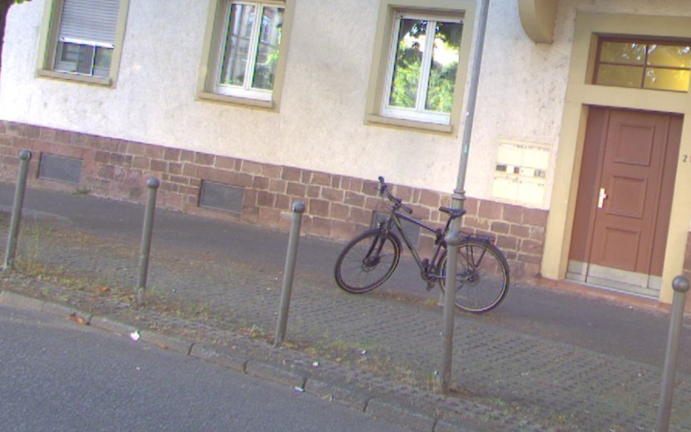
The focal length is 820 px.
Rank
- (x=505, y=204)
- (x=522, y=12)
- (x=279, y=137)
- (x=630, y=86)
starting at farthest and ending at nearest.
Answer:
(x=279, y=137), (x=630, y=86), (x=505, y=204), (x=522, y=12)

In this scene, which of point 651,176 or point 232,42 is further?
point 232,42

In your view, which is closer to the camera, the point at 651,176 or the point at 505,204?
the point at 651,176

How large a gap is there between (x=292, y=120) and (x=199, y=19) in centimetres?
230

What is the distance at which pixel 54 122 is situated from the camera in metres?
14.4

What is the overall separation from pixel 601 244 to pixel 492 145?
194 cm

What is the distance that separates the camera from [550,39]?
10215mm

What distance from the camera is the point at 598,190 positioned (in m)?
10.1

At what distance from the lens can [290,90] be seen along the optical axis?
12.6 m

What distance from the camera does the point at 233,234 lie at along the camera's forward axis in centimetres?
1199

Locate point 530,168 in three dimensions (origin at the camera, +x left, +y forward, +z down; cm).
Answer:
(-239, 1046, -59)

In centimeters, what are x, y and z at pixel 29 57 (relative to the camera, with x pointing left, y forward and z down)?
(505, 1459, -254)

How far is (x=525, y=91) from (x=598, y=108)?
1.00 metres

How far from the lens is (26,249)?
9.20 m

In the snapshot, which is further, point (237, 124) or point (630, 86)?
point (237, 124)

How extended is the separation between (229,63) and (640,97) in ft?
22.7

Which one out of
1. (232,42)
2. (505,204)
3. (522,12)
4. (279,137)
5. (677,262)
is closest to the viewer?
(677,262)

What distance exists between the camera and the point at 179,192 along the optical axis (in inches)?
528

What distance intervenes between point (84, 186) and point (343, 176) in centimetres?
456

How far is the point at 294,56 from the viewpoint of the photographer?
12.6m

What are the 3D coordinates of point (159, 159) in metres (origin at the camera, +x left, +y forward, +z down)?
(2.81, 13.58, -0.86)

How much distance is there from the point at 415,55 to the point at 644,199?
4.24 m

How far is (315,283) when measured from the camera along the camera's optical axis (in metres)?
8.86
